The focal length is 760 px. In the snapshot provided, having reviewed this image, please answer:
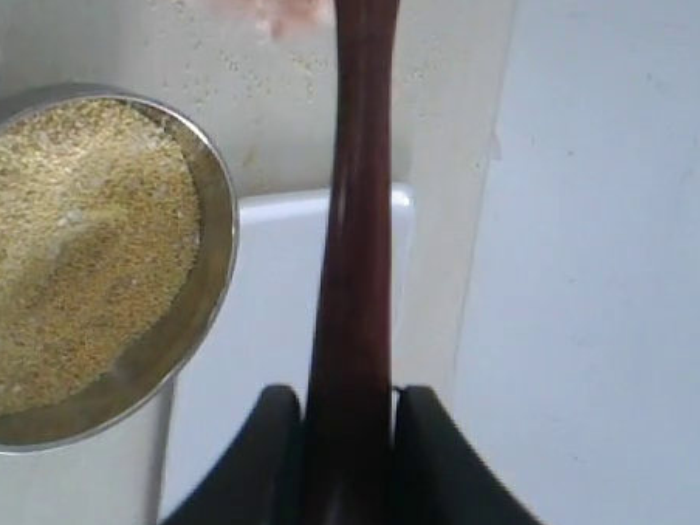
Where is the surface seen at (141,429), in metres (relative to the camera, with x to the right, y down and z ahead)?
(-0.113, 0.091, 0.420)

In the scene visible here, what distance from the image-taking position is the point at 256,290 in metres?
0.450

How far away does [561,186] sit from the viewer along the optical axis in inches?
22.79

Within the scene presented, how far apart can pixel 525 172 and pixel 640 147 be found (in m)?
0.092

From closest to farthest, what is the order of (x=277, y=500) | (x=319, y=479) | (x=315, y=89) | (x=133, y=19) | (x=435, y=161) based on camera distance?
(x=277, y=500) → (x=319, y=479) → (x=133, y=19) → (x=315, y=89) → (x=435, y=161)

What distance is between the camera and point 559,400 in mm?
629

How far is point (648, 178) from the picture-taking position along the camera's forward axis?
533 millimetres

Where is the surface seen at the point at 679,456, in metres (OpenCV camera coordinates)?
(0.242, 0.142, 0.570)

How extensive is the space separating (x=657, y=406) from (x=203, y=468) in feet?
1.092

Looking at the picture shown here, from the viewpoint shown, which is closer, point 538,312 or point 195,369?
point 195,369

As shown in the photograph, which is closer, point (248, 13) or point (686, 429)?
point (248, 13)

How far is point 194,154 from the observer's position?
31.2cm

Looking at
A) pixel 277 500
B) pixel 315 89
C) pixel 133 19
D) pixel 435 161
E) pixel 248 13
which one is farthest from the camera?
pixel 435 161

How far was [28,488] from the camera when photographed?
0.375 metres

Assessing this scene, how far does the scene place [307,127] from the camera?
1.432 feet

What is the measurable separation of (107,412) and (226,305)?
13.0 cm

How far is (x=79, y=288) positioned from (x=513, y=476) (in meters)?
0.480

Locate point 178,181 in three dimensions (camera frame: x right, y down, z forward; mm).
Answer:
(-72, -34, 322)

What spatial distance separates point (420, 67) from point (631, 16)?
148 mm

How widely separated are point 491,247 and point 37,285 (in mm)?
411

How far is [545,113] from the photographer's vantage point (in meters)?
0.572

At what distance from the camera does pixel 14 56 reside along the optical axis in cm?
29.5

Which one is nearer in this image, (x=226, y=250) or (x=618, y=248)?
(x=226, y=250)
